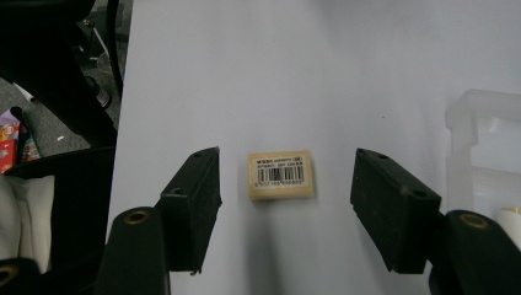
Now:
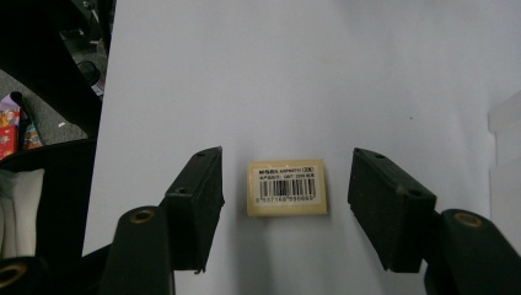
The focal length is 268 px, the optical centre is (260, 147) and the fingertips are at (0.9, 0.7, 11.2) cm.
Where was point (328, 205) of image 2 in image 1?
[315, 188]
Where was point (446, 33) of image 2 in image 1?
[412, 47]
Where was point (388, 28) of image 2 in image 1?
[365, 43]
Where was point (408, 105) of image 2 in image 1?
[381, 106]
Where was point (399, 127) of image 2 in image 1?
[374, 125]
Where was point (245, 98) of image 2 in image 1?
[243, 103]
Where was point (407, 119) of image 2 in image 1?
[380, 118]
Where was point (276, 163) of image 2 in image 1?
[271, 155]
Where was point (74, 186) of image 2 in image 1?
[84, 189]
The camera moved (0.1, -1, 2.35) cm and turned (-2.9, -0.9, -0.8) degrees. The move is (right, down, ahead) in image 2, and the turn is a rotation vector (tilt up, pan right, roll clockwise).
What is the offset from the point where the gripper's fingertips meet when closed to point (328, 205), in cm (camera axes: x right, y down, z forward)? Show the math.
Match in image 1: (315, 188)
Lens distortion: small
With the camera's turn undone = (315, 188) rotated by (2.9, 0.9, 0.8) degrees = (319, 175)
Disparity in y = 175 - 205 = -30 px
Pixels from centre = 175 - 147 = 28 px
Depth = (focal length × move down - pixels from centre × move ahead) / disparity = (268 × (-1) - 28 × 2.35) / (-30) = (-268 - 65.8) / (-30) = -333.8 / (-30) = 11.1 cm
Right of the camera = (x - centre x) × depth / focal length = (328 - 260) × 11.1 / 268 = 2.8 cm
Down from the camera = (y - centre y) × depth / focal length = (205 - 147) × 11.1 / 268 = 2.4 cm
From the fingertips = (right, down, depth) - fingertips = (2.8, 2.4, 11.1) - (0.9, 0.7, 11.2) = (1.9, 1.7, -0.1) cm
Between the fingers? maybe
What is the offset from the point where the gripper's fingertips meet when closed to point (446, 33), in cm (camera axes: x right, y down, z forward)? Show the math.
Match in image 1: (412, 47)
Lens distortion: small
With the camera's turn undone = (412, 47) rotated by (2.9, 0.9, 0.8) degrees = (422, 32)
Disparity in x = 422 - 446 = -24 px
Pixels from centre = 422 - 260 = 162 px
Depth = (focal length × move right - pixels from centre × move ahead) / disparity = (268 × 0.1 - 162 × 2.35) / (-24) = (26.8 - 380.7) / (-24) = -353.9 / (-24) = 14.7 cm
Right of the camera = (x - centre x) × depth / focal length = (446 - 260) × 14.7 / 268 = 10.2 cm
Down from the camera = (y - centre y) × depth / focal length = (33 - 147) × 14.7 / 268 = -6.3 cm
From the fingertips = (right, down, depth) - fingertips = (10.2, -6.3, 14.7) - (0.9, 0.7, 11.2) = (9.3, -7.0, 3.5) cm
Between the fingers? no
